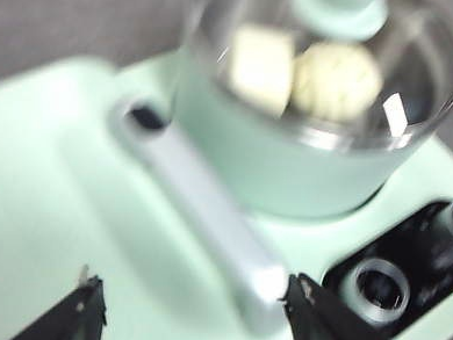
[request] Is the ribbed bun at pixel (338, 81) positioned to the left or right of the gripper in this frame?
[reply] The ribbed bun at pixel (338, 81)? right.
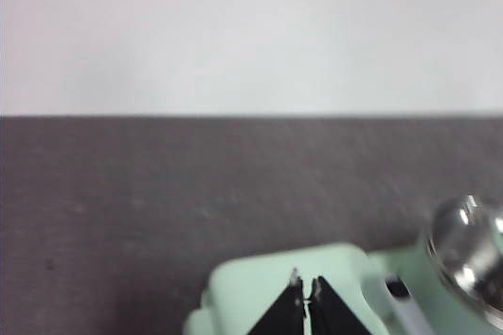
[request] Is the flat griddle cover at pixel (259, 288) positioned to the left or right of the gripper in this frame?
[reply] The flat griddle cover at pixel (259, 288)? left.
